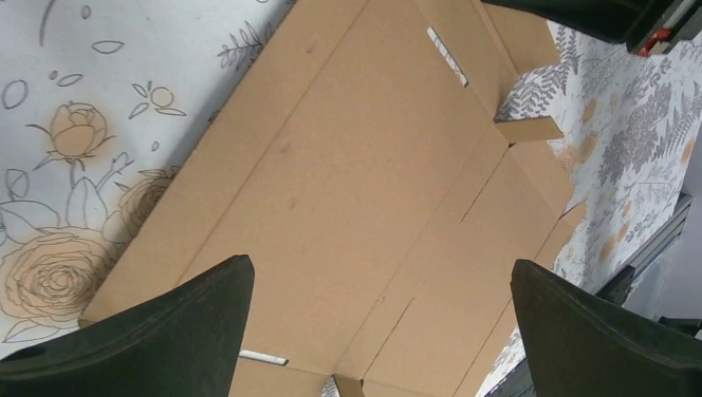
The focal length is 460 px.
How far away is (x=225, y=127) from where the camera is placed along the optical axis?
0.633ft

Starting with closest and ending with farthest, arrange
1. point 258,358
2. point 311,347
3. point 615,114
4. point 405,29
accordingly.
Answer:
1. point 405,29
2. point 258,358
3. point 311,347
4. point 615,114

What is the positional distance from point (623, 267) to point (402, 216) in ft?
1.64

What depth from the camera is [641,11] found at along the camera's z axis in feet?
0.70

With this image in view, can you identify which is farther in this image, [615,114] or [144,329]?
[615,114]

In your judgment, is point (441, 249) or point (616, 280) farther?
point (616, 280)

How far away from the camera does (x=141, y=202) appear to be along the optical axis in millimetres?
184

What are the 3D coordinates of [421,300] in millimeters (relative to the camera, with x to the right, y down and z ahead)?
(52, 74, 327)

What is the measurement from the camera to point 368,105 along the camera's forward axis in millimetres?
233

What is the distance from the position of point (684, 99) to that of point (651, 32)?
408 mm

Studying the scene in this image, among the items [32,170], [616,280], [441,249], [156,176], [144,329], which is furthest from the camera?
[616,280]

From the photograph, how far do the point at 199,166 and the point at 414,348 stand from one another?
0.756 ft

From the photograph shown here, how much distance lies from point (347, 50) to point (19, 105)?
4.98 inches

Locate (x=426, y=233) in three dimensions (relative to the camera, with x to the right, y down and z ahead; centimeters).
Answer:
(5.1, 2.4, 30.2)

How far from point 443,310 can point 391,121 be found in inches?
6.84

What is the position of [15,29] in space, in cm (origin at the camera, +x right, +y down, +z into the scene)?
(-9.9, -5.0, 14.4)

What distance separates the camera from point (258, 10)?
18.3 centimetres

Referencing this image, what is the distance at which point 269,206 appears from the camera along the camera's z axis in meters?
0.22

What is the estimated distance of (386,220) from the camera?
0.893 feet

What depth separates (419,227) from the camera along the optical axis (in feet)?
0.96

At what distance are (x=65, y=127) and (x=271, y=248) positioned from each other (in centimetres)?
10.2

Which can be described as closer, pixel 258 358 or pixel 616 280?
pixel 258 358

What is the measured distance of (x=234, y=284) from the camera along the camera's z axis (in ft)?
0.43
